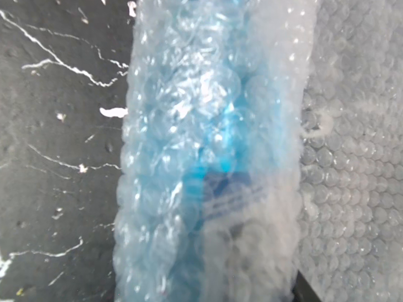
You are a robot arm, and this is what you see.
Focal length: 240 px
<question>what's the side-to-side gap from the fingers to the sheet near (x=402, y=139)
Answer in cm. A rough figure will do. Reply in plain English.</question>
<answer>The left/right displacement of the sheet near (x=402, y=139) relative to the tool tip is 12 centimeters right.</answer>
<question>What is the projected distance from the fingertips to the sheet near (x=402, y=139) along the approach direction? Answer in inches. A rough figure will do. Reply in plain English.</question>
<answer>The approach-axis offset between the TCP and the sheet near (x=402, y=139) is 3 inches.</answer>
